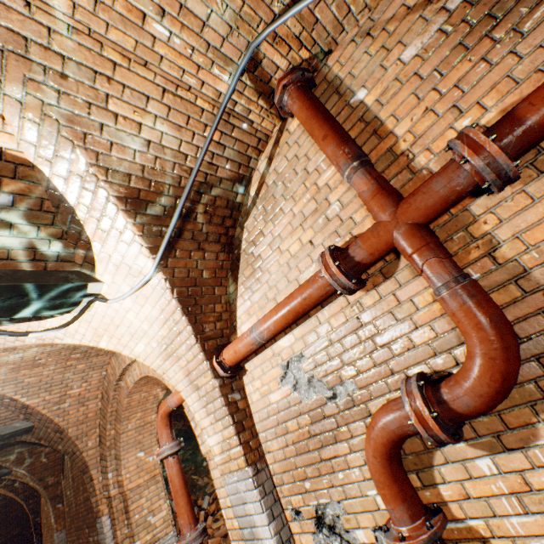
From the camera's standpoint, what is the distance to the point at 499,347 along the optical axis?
1.32 meters

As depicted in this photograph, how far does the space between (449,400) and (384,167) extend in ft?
4.90

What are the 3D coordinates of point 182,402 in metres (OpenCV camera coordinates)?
(-1.14, 1.65, 3.44)

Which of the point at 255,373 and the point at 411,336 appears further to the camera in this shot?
the point at 255,373

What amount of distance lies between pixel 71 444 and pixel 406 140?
761 centimetres

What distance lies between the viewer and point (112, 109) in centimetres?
180

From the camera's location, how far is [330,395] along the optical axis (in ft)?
7.11

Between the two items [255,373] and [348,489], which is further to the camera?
[255,373]

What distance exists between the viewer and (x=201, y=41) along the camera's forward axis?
178 cm

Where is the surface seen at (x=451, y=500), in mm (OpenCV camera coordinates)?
(1063, 1350, 1608)

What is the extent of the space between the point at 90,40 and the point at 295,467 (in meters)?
3.38

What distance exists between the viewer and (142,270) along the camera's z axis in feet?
8.17

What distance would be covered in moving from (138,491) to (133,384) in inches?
87.0

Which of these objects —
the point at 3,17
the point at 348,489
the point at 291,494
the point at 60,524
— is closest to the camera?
the point at 3,17

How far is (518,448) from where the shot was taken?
1416 mm

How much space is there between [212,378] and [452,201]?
8.11 ft

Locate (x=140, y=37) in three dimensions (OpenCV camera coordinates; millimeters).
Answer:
(-791, -1411, 1639)

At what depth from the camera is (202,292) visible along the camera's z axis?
2.80 m

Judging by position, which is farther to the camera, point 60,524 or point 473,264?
point 60,524

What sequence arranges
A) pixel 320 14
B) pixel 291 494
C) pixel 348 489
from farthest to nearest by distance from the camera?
1. pixel 291 494
2. pixel 348 489
3. pixel 320 14

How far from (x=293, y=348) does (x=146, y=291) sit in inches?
59.1

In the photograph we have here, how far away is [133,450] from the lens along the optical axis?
5449 mm

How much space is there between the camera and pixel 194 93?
2020 mm
